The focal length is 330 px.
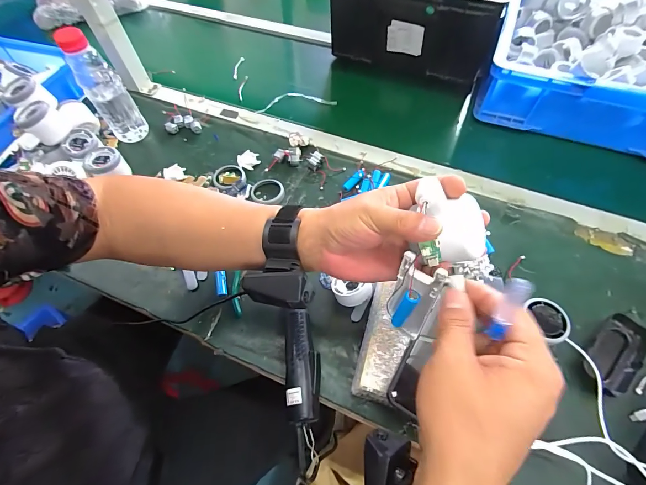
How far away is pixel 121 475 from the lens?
13.36 inches

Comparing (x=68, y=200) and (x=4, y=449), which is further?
(x=68, y=200)

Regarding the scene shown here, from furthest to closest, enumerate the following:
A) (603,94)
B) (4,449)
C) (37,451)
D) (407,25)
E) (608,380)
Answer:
(407,25) > (603,94) > (608,380) > (37,451) > (4,449)

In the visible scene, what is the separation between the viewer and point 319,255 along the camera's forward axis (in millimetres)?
313

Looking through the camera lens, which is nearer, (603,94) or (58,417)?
(58,417)

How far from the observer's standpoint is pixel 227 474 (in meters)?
0.505

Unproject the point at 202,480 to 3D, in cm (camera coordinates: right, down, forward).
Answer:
(-18.0, 35.6, 49.0)

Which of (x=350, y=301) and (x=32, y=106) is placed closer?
(x=350, y=301)

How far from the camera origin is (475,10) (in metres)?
0.599

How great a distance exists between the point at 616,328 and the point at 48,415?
64.7 cm

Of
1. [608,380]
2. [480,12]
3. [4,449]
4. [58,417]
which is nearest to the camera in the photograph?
[4,449]

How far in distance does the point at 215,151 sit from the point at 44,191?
1.269 feet

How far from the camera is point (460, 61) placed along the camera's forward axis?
0.684 m

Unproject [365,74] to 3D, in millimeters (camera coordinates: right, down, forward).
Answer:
(102, -400, 778)

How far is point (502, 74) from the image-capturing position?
0.573 m

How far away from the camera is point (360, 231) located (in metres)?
0.281

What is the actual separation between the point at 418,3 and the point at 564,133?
1.221ft

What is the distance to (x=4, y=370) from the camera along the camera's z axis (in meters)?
0.247

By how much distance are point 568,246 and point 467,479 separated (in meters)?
0.466

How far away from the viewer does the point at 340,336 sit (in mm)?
473

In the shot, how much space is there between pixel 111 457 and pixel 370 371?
29.0 cm

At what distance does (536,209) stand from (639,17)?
48.0cm

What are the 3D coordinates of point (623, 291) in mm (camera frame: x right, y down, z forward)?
(442, 73, 480)
